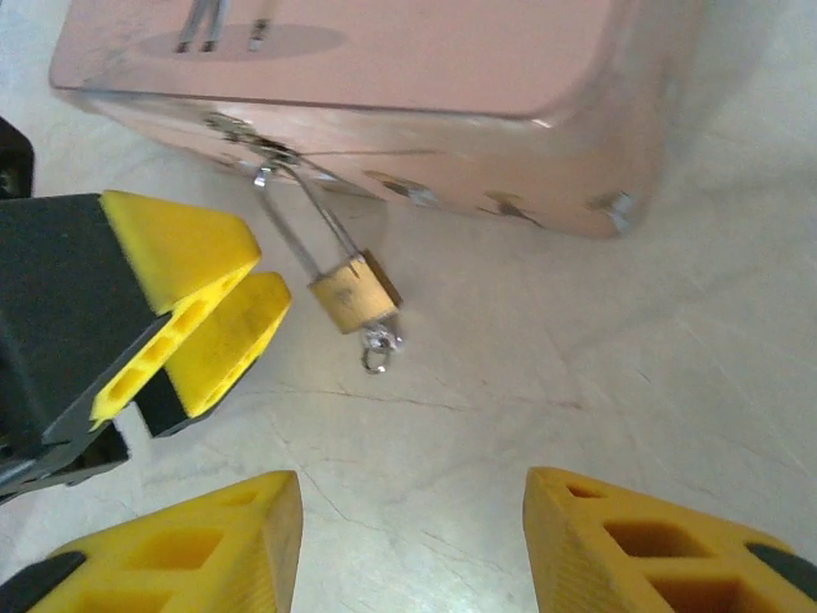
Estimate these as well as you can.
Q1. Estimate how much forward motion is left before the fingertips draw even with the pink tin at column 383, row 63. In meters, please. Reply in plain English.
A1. In the pointing direction, the distance still to close between the jaws and the pink tin at column 383, row 63 is 0.071 meters.

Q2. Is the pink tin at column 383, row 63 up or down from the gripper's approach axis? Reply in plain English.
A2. In the tool frame, the vertical direction toward the pink tin at column 383, row 63 is up.

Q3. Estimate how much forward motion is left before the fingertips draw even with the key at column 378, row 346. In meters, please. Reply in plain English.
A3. In the pointing direction, the distance still to close between the jaws and the key at column 378, row 346 is 0.117 meters.

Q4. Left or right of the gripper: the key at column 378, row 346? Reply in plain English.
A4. To center on the key at column 378, row 346, the arm must translate left.

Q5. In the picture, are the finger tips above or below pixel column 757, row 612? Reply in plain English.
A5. In the picture, the finger tips are above pixel column 757, row 612.

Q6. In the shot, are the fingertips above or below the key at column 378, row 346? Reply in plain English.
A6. In the shot, the fingertips are below the key at column 378, row 346.

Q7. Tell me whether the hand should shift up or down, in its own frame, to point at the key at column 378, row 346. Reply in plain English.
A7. In the end effector's frame, pointing straight at the key at column 378, row 346 requires the gripper to move down.

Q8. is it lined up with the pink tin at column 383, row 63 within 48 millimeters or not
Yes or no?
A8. No.

